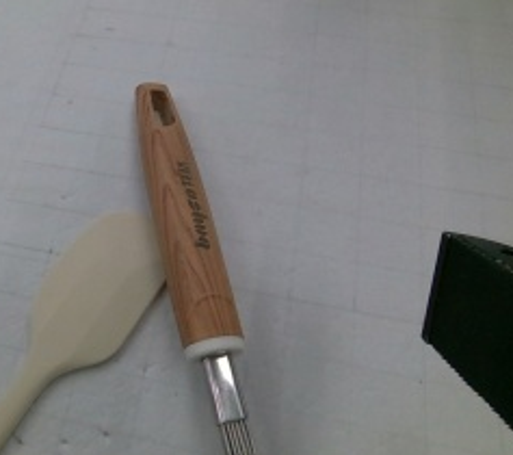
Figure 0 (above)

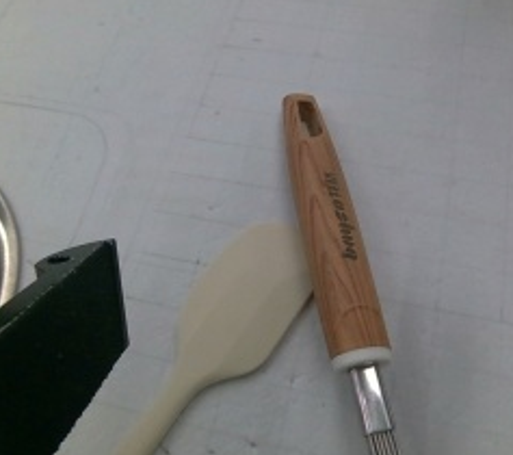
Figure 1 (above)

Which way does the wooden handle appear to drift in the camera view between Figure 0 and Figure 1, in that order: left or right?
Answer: right
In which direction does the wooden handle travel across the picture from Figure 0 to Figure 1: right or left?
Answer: right
